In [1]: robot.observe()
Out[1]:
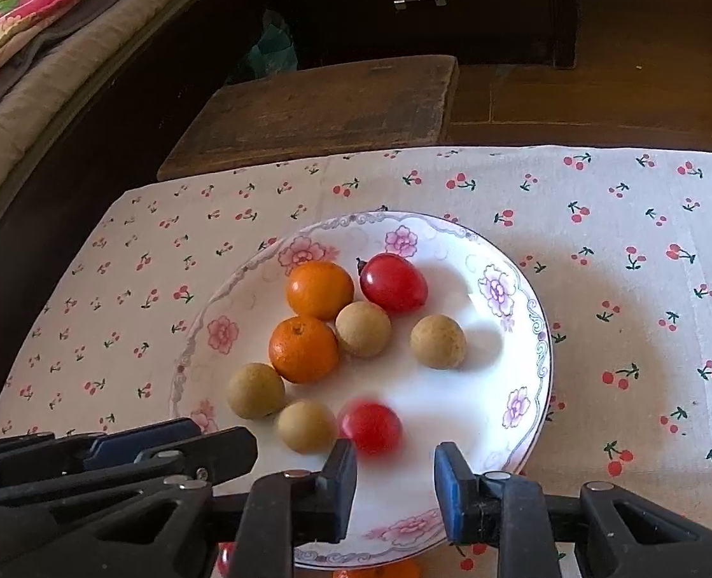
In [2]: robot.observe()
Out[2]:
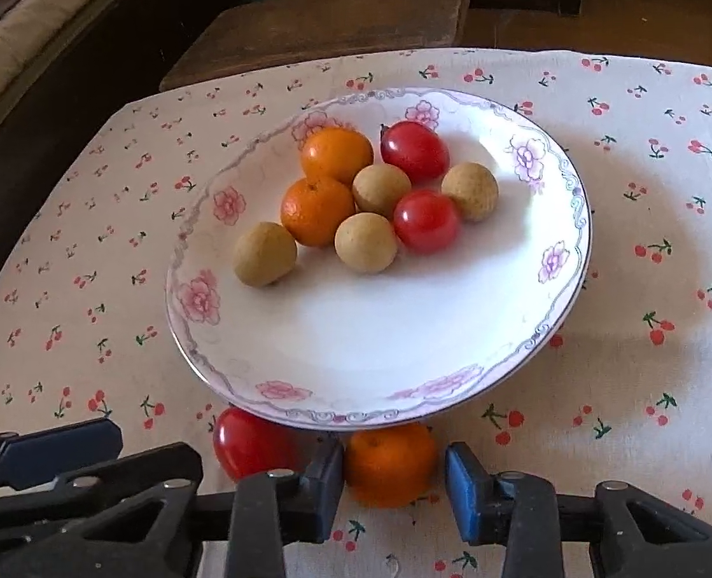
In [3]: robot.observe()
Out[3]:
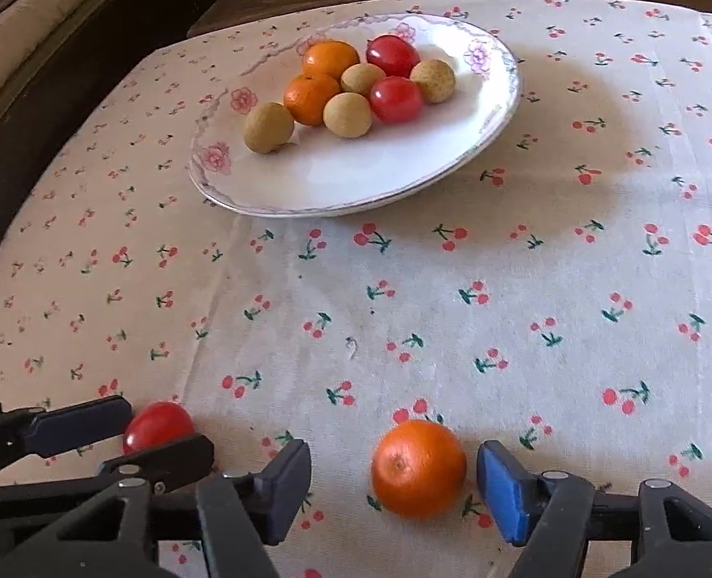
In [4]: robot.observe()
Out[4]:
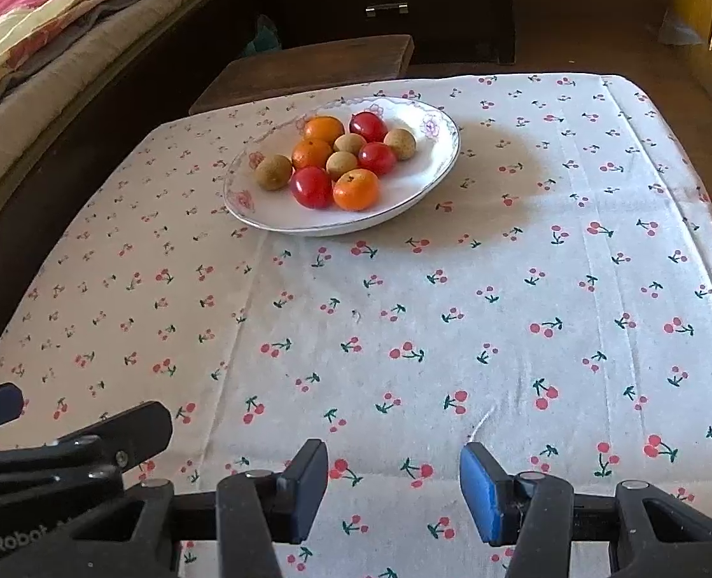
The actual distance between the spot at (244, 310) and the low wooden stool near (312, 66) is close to 0.392 m.
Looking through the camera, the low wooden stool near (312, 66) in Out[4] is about 0.560 m away.
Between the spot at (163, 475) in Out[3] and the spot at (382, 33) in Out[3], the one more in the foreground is the spot at (163, 475) in Out[3].
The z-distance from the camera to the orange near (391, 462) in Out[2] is 0.130 m.
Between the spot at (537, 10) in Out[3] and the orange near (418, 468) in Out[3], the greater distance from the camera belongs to the spot at (537, 10) in Out[3].
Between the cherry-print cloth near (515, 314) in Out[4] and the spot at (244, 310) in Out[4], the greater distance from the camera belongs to the spot at (244, 310) in Out[4].
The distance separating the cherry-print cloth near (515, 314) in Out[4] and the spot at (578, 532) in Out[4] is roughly 0.192 m.
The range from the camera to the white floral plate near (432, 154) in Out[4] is 0.356 m.
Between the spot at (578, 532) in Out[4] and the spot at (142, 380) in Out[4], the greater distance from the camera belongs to the spot at (142, 380) in Out[4].
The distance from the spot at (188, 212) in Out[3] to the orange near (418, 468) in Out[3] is 0.204 m.
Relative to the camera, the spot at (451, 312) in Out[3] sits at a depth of 0.191 m.
